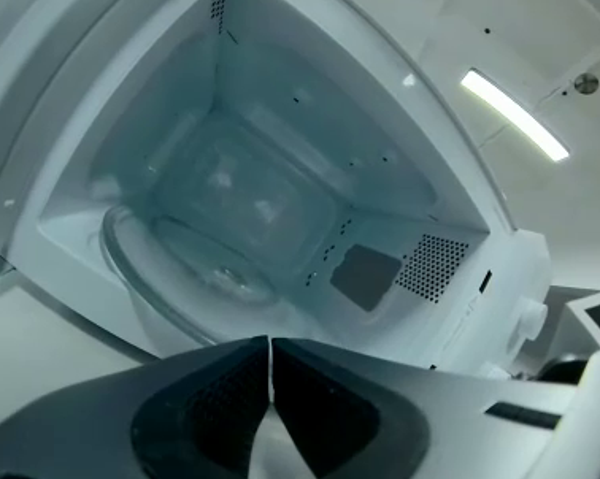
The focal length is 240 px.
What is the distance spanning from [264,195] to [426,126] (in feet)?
0.888

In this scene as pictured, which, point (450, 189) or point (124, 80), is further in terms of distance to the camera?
point (450, 189)

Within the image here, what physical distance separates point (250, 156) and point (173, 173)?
0.119 meters

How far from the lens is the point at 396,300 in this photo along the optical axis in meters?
0.243

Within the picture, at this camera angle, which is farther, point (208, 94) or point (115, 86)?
point (208, 94)

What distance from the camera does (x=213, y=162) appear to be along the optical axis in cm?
33.0

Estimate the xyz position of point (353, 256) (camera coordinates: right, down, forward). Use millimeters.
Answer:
(75, 24, 338)

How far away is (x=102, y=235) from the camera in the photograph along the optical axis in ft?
0.409

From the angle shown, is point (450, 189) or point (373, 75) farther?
point (450, 189)

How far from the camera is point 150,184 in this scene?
275 millimetres

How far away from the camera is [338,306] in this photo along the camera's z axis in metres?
0.304

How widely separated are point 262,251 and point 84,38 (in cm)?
35.3

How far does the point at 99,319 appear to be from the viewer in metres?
0.095

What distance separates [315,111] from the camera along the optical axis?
231mm

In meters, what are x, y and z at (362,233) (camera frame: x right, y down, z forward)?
(0.091, -0.007, 0.346)

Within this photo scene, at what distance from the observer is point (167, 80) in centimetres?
12.7

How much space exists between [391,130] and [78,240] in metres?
0.213
